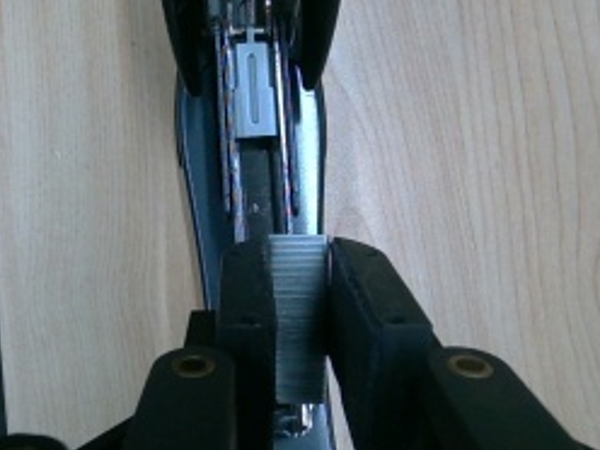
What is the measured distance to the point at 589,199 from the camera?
0.210 metres

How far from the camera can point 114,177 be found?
7.50 inches

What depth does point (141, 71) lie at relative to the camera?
7.70 inches

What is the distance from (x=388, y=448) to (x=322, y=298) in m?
0.033

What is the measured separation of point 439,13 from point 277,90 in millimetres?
90

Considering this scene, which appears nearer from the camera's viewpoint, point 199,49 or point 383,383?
point 383,383

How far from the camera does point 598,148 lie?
0.212 meters

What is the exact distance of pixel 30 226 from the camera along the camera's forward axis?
18.5cm

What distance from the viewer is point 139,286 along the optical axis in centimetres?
18.8

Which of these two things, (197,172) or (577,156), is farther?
(577,156)

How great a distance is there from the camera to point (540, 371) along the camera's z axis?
0.201 m

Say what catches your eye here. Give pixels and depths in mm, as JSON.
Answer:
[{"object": "stapler", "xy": [255, 105], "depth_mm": 157}]

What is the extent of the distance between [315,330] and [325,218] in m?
0.098

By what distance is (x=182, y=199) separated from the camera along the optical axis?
19.3 cm

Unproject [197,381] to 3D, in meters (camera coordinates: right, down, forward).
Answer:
(-0.013, 0.020, 0.064)

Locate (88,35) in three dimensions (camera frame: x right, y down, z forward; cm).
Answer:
(-8.0, -7.2, 19.5)

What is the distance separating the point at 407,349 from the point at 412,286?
129 millimetres

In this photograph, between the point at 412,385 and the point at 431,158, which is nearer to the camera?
the point at 412,385
